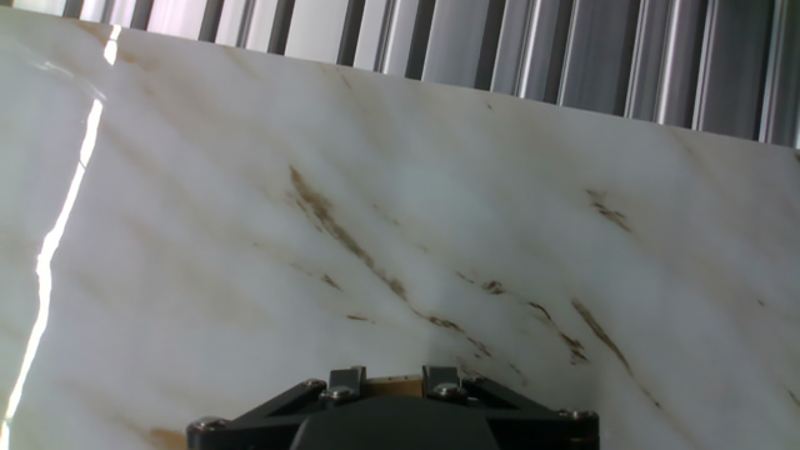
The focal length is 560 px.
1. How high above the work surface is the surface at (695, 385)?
Its height is 0 mm.
